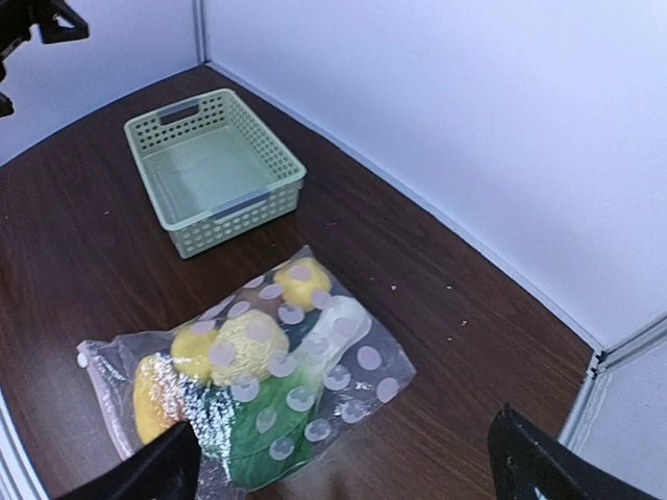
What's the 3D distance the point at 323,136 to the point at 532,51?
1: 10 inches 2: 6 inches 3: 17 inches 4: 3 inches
3
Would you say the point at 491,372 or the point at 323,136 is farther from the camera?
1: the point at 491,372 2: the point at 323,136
2
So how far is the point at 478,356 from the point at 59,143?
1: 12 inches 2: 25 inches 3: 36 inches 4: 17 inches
3
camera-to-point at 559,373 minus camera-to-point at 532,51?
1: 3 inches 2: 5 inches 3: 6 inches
1
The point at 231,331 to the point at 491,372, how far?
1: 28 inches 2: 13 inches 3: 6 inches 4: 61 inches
2
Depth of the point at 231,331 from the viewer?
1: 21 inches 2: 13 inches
2
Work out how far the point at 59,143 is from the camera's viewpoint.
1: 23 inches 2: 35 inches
1
